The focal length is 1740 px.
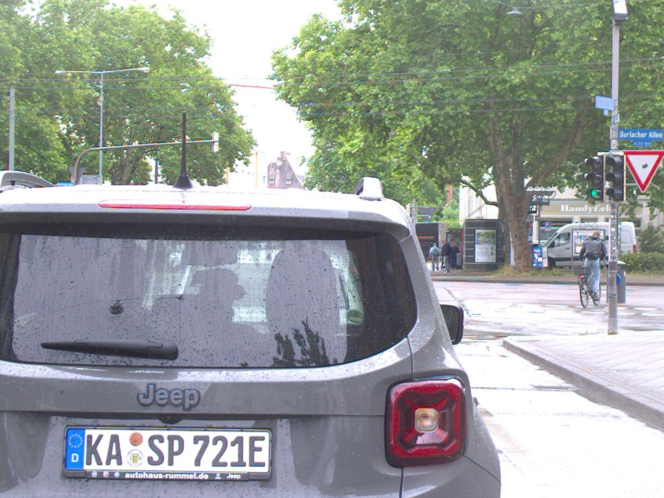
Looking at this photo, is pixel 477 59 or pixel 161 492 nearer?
pixel 161 492

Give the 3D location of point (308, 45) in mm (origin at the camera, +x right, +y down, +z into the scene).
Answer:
(-1034, -9016, 77482)

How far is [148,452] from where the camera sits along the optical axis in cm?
431

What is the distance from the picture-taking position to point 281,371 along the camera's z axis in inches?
173

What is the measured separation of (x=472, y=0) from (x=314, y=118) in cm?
902

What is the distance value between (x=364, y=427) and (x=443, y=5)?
66936mm

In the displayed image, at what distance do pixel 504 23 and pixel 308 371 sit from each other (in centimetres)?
7102

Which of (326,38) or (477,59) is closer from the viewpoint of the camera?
(477,59)

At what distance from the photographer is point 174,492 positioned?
4349 mm

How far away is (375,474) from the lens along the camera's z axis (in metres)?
4.35

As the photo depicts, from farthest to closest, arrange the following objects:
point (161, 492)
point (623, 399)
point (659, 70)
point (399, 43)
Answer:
point (399, 43) > point (659, 70) > point (623, 399) > point (161, 492)

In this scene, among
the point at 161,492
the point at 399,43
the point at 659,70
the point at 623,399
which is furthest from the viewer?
the point at 399,43

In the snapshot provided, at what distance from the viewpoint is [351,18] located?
79.0 meters

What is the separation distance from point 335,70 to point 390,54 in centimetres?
243

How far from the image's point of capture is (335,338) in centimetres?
440

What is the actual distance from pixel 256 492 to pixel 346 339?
46cm

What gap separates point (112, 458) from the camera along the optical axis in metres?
4.38

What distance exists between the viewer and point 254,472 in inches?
171

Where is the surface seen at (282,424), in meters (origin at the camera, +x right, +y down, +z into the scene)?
(-0.12, 0.44, 4.35)

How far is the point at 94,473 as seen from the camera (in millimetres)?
4313

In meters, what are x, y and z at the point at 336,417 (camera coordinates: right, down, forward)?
(0.01, 0.42, 4.32)

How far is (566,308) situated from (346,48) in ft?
130

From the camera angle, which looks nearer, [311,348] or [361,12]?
[311,348]
